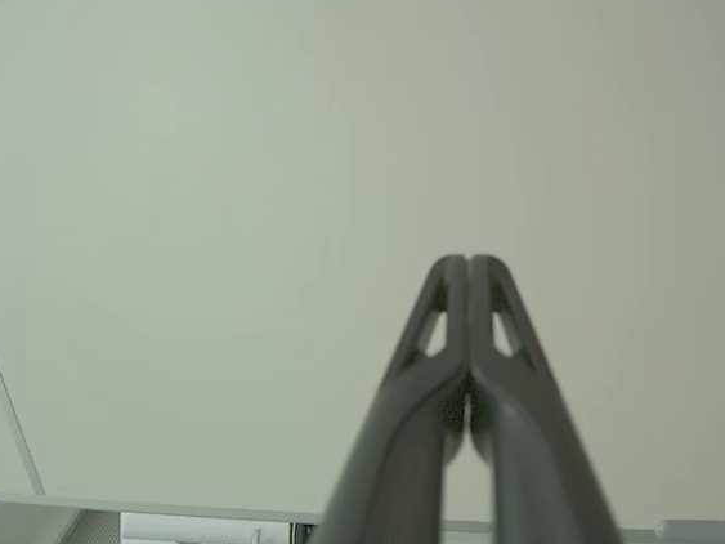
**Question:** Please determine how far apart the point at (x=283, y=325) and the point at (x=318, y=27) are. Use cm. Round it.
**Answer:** 40 cm

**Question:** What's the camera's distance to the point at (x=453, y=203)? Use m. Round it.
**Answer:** 0.76 m

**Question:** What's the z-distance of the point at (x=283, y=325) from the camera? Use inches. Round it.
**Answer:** 35 in

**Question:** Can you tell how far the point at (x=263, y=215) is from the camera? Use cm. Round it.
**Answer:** 82 cm

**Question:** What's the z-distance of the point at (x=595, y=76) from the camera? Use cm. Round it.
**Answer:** 65 cm

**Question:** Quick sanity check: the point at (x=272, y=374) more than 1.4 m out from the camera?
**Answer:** no

